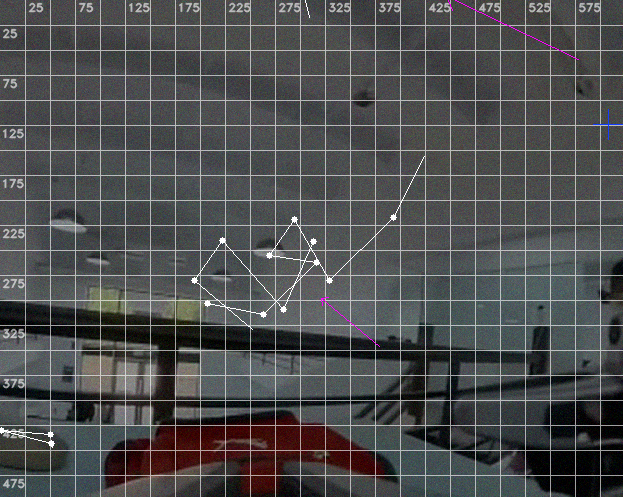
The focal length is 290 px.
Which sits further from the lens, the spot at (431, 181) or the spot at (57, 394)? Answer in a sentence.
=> Of the spot at (57, 394) and the spot at (431, 181), the more distant from the viewpoint is the spot at (431, 181).
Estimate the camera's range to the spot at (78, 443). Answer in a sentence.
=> The picture puts the spot at (78, 443) at a depth of 40 centimetres.
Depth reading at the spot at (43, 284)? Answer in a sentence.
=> The distance from the camera to the spot at (43, 284) comes out to 514 centimetres.
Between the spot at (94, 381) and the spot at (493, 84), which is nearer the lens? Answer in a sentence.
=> The spot at (493, 84) and the spot at (94, 381) differ in depth, and the closer of them is the spot at (493, 84).
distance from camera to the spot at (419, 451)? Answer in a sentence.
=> The scene depth at the spot at (419, 451) is 63 centimetres.
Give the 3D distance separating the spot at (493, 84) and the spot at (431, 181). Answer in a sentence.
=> From the spot at (493, 84) to the spot at (431, 181) it is 145 centimetres.
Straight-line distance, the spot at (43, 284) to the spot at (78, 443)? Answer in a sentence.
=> The distance from the spot at (43, 284) to the spot at (78, 443) is 741 centimetres.
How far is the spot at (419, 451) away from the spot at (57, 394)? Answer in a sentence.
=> The distance separating the spot at (419, 451) and the spot at (57, 394) is roughly 100 centimetres.
